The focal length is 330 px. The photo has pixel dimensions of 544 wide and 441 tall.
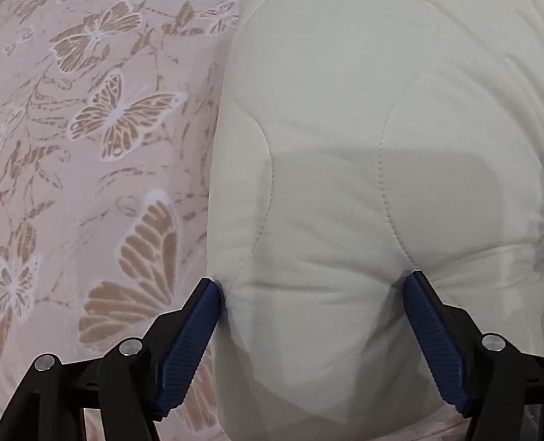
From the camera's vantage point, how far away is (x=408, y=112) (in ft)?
0.371

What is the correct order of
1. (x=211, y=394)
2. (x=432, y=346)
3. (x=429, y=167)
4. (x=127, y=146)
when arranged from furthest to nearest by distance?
(x=127, y=146), (x=211, y=394), (x=429, y=167), (x=432, y=346)

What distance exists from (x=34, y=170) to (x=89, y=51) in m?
0.163

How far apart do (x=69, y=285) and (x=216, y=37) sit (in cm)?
26.3

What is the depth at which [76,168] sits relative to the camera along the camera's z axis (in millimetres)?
241

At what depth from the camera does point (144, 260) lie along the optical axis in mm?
208

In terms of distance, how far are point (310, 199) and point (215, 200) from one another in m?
0.040

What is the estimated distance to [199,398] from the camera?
177 mm

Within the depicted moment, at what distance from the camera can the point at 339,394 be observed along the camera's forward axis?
0.106m

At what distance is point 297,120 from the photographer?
11.8cm

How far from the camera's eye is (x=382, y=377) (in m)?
0.107

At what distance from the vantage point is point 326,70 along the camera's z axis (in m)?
0.119

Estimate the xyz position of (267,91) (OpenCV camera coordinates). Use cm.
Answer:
(-0.3, -5.2, 12.5)

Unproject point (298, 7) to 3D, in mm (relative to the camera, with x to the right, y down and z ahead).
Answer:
(10, -103, 133)

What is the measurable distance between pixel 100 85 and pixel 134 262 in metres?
0.194

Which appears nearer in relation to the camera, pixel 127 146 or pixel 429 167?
pixel 429 167

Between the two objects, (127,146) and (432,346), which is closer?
(432,346)

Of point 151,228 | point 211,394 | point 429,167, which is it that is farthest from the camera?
point 151,228

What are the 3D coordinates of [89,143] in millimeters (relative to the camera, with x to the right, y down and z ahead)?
(-162, -64, 250)

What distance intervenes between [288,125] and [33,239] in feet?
0.766

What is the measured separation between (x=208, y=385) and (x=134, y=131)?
0.665ft

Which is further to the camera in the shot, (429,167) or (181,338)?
(429,167)

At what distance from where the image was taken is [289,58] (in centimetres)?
12.5
